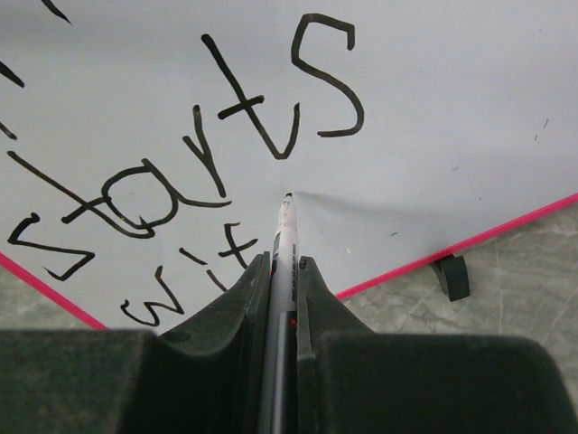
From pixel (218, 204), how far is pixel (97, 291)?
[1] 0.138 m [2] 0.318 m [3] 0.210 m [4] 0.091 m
4
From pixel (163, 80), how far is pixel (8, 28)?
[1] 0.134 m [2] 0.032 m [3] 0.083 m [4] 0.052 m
4
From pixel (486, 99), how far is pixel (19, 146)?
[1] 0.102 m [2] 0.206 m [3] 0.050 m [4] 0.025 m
2
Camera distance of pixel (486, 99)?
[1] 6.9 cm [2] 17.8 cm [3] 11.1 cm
2
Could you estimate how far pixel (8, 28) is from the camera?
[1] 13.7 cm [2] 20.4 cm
1
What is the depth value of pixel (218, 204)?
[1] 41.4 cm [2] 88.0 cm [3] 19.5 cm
3
